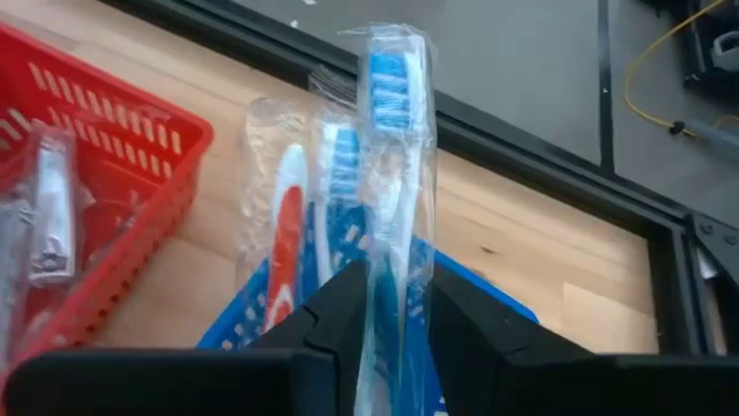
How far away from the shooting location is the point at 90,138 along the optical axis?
0.624 feet

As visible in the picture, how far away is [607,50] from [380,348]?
2.550m

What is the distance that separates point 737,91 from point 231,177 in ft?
9.381

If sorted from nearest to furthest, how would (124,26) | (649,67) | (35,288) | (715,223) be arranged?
(35,288), (124,26), (715,223), (649,67)

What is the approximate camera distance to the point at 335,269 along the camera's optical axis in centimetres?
13.6

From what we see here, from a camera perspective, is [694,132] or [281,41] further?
[694,132]

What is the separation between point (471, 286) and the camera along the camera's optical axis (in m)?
0.087

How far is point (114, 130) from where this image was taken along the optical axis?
0.597 ft

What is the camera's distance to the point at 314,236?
0.452 ft

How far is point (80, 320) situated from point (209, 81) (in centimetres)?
16.5

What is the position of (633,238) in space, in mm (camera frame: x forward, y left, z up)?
(278, -199, -20)

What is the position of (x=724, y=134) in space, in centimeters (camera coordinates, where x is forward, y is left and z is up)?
(189.8, -182.5, 39.3)

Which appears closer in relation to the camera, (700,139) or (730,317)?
(730,317)

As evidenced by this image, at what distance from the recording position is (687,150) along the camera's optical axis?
1827 millimetres

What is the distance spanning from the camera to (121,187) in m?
0.195

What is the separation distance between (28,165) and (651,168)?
212.2cm

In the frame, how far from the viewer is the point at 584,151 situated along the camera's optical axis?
163.5 centimetres

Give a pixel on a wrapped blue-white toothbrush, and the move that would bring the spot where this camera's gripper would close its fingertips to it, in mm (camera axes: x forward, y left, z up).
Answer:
(395, 138), offset (2, 2, 40)
